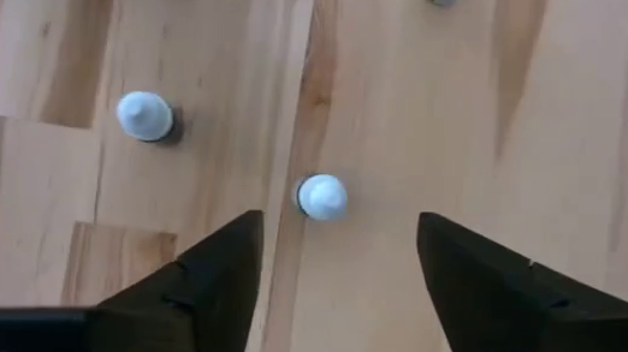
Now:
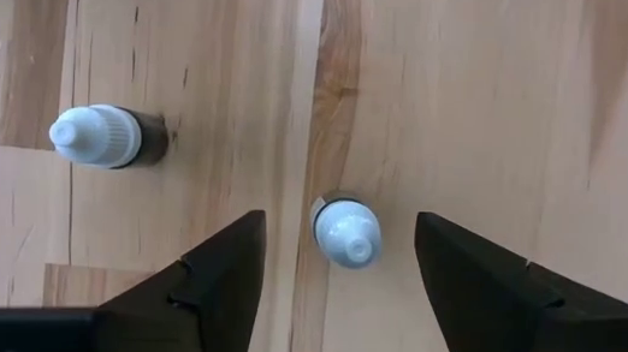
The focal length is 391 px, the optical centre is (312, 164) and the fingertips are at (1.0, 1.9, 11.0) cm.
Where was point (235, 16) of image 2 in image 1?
[242, 37]
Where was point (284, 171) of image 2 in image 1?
[273, 157]
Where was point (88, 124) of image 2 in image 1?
[148, 102]
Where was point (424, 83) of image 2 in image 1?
[379, 98]
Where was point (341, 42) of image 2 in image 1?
[320, 63]
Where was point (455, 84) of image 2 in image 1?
[401, 100]
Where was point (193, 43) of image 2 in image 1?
[208, 55]
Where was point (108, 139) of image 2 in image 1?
[156, 116]
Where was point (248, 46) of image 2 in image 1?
[250, 60]
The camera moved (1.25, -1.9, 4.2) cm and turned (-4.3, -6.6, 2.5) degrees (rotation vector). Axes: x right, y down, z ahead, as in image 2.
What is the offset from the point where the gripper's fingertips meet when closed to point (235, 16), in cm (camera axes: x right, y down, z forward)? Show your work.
Match in image 1: (242, 37)
Lens distortion: small
Without the rotation = (242, 37) rotated by (4.3, 6.6, -2.5) degrees = (280, 8)
Disparity in x = 280 - 235 = 45 px
Pixels from centre = 280 - 312 = -32 px
Depth = (focal length * move right - pixels from centre * move ahead) / disparity = (391 * 1.25 - (-32) * 4.2) / 45 = (488.75 - (-134.4)) / 45 = 623.15 / 45 = 13.8 cm
Right of the camera = (x - centre x) * depth / focal length = (235 - 312) * 13.8 / 391 = -2.7 cm
Down from the camera = (y - centre y) * depth / focal length = (16 - 164) * 13.8 / 391 = -5.2 cm
Offset = (right, down, depth) - fingertips = (-2.7, -5.2, 13.8) - (1.0, 1.9, 11.0) = (-3.7, -7.1, 2.8) cm
Is that point where the fingertips would close? no
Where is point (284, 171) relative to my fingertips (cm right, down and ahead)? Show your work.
Match in image 1: (273, 157)
Lens distortion: small
Without the rotation = (273, 157) rotated by (4.3, 6.6, -2.5) degrees = (317, 128)
Disparity in y = 128 - 171 = -43 px
Pixels from centre = 128 - 164 = -36 px
Depth = (focal length * move down - pixels from centre * move ahead) / disparity = (391 * (-1.9) - (-36) * 4.2) / (-43) = (-742.9 - (-151.2)) / (-43) = -591.7 / (-43) = 13.8 cm
Right of the camera = (x - centre x) * depth / focal length = (284 - 312) * 13.8 / 391 = -1.0 cm
Down from the camera = (y - centre y) * depth / focal length = (171 - 164) * 13.8 / 391 = 0.2 cm
Offset = (right, down, depth) - fingertips = (-1.0, 0.2, 13.8) - (1.0, 1.9, 11.0) = (-2.0, -1.7, 2.8) cm
Is that point where the fingertips would close? no
